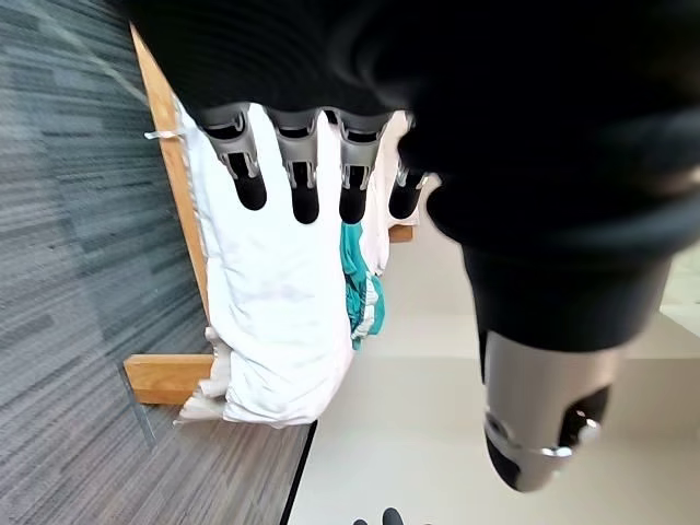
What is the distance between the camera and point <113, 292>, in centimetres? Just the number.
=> 76
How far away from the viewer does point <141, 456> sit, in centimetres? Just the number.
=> 83
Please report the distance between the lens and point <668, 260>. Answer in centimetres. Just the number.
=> 6
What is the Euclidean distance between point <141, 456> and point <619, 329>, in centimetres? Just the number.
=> 104
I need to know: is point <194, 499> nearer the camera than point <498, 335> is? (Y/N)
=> N
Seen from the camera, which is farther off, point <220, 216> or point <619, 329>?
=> point <220, 216>
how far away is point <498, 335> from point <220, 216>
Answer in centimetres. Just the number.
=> 61
